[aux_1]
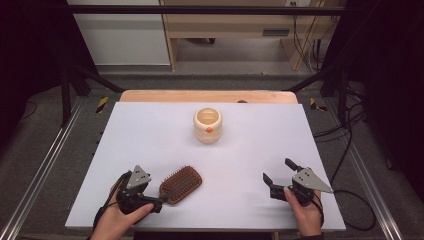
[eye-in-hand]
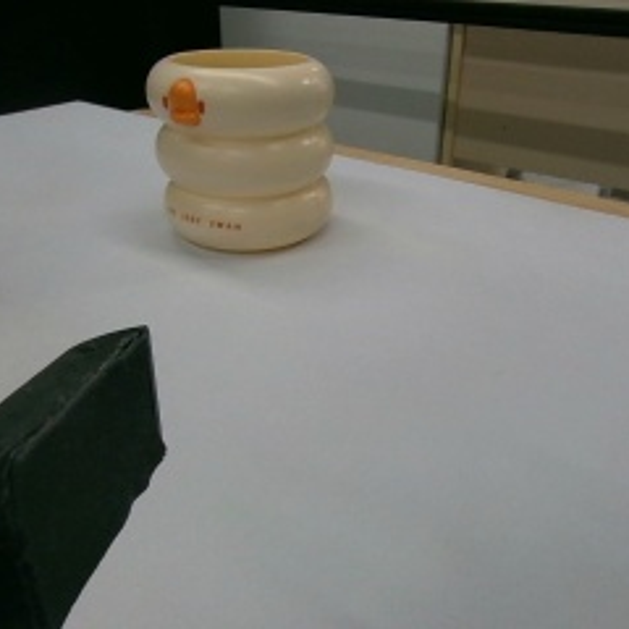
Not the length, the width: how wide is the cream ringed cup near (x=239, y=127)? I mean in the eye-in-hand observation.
97 millimeters.
